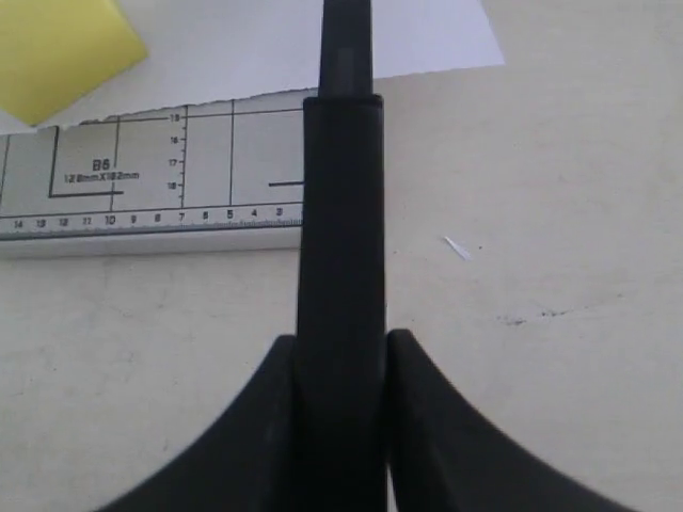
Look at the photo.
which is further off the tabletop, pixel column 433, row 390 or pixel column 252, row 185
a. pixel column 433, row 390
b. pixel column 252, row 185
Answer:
a
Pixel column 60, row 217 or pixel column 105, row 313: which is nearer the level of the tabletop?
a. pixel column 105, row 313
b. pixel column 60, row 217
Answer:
a
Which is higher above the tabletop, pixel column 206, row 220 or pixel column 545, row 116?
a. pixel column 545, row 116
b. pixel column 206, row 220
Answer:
b
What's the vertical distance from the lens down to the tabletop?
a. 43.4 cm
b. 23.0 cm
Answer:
b
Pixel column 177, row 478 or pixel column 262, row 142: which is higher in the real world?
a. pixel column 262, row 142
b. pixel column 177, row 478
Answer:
b
